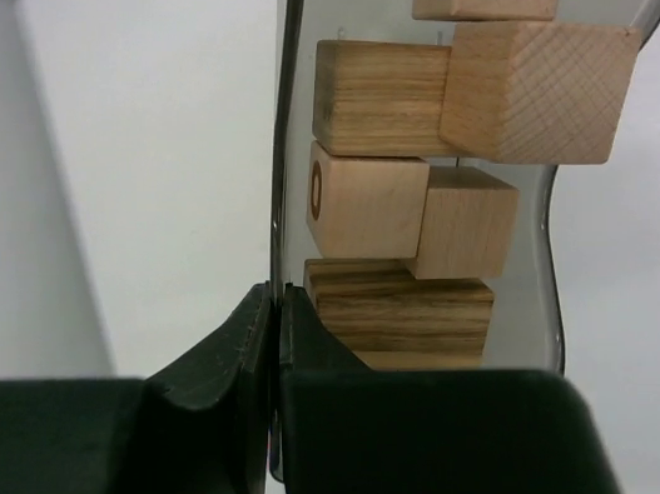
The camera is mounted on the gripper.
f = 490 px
Question: How wide is the wood block at (x=537, y=90) from the gripper's point of view?
A) 38 millimeters
B) 68 millimeters
Answer: A) 38 millimeters

Question: Distance of the small cube at (x=378, y=93) from the lens?
A) 62 millimeters
B) 17 millimeters
C) 32 millimeters
D) 120 millimeters
Answer: D) 120 millimeters

Question: How far away from the viewer does the wood block at (x=537, y=90) sit?
A) 51 millimeters
B) 105 millimeters
Answer: B) 105 millimeters

